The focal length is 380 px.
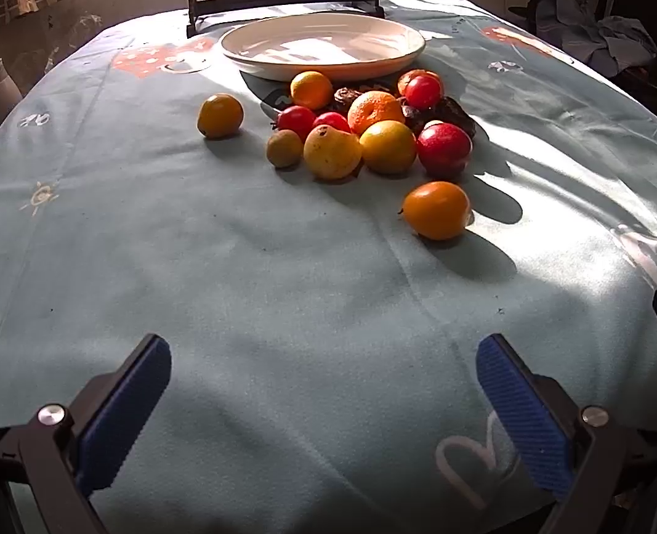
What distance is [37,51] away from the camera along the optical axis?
35.12 inches

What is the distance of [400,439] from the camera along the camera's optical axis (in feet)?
0.435

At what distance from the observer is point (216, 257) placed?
211mm

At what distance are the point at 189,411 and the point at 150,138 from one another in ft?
0.842

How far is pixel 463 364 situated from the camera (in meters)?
0.152

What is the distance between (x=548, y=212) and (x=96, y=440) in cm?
27.3

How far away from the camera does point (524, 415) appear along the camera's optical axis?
0.081 metres

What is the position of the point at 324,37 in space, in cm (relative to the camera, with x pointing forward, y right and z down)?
(47.0, -0.4, -32.5)

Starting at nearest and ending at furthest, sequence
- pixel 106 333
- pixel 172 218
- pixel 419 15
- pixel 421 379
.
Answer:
pixel 421 379 → pixel 106 333 → pixel 172 218 → pixel 419 15

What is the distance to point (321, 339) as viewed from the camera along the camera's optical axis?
0.170m

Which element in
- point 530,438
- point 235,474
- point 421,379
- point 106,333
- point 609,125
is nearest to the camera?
point 530,438

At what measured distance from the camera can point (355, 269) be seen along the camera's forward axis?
0.675 ft

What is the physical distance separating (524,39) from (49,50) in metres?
1.457

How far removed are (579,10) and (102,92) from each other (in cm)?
148.7

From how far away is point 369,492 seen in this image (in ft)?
0.400

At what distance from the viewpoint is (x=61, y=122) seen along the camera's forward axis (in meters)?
0.325

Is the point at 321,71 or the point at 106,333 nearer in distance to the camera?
the point at 106,333

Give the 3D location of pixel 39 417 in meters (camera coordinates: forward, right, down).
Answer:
(0.063, -0.065, 0.037)

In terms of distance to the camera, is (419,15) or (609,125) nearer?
(609,125)

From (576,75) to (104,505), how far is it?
674 millimetres

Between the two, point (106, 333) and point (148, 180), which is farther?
point (148, 180)

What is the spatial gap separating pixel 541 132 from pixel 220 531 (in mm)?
385

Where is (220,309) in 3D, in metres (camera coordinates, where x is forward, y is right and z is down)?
(0.185, -0.054, 0.022)
